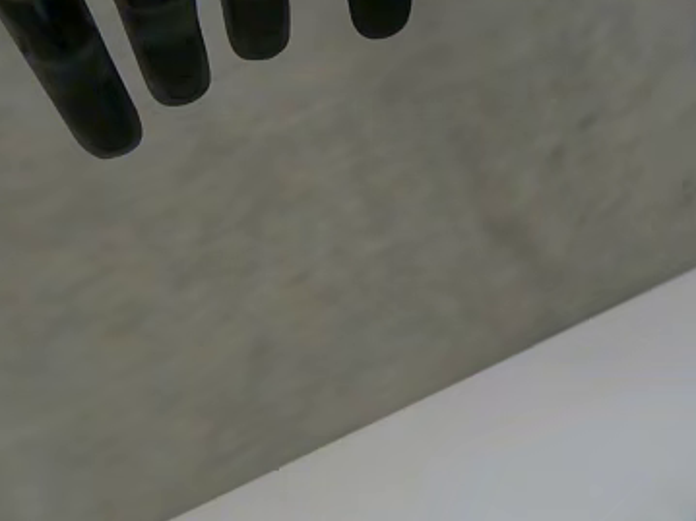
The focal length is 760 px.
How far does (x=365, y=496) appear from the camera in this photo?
531 mm

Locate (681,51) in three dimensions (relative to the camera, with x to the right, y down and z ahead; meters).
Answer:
(0.307, -0.193, 0.693)

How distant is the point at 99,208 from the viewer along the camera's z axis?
24.25 inches

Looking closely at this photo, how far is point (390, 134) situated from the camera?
0.652 meters

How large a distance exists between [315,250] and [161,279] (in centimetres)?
12.6

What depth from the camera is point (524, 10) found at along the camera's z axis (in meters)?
0.664

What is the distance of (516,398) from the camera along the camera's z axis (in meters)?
0.592

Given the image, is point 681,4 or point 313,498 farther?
point 681,4

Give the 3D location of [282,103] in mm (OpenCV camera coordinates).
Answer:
(-52, -126, 635)

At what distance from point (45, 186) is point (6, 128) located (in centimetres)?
5.0

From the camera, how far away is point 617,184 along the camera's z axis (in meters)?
0.691

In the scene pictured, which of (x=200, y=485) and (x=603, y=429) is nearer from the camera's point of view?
(x=603, y=429)

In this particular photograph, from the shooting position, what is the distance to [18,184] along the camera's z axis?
1.985 feet

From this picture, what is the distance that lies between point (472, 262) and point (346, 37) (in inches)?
8.53

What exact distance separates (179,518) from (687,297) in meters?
0.477

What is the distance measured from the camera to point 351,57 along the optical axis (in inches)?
25.27

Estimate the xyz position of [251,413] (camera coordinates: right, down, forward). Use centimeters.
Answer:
(-8.2, 13.1, 64.7)

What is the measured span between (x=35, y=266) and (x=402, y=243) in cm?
29.4

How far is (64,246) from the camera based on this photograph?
0.614m

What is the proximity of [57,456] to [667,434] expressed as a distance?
1.538 feet
